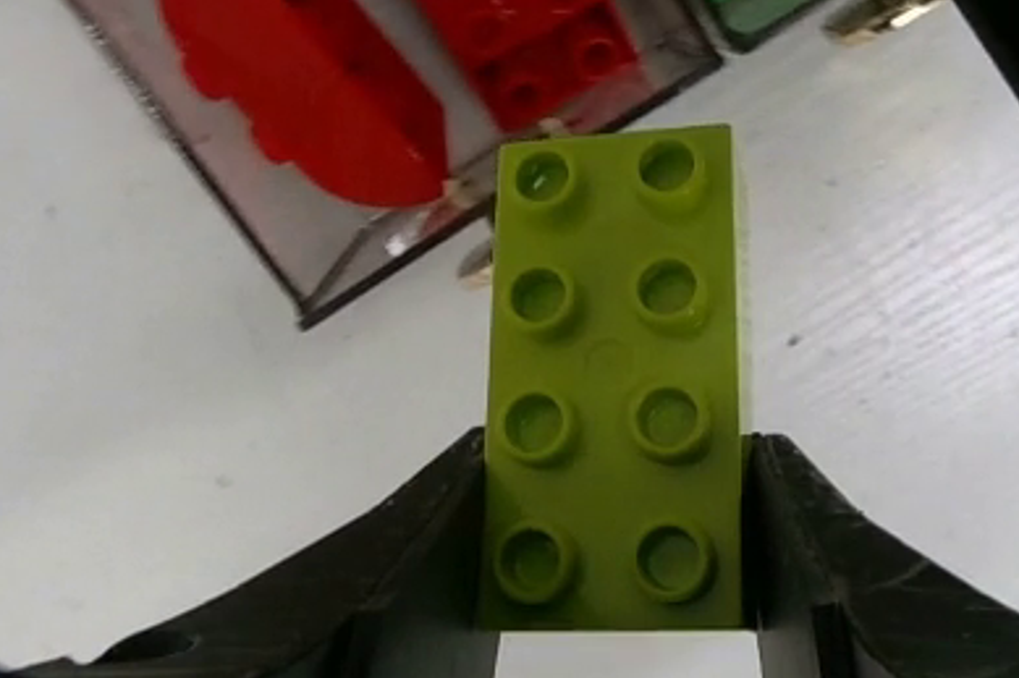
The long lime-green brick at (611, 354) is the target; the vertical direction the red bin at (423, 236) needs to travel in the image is down.
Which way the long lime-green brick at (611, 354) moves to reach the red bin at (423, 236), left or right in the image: left.
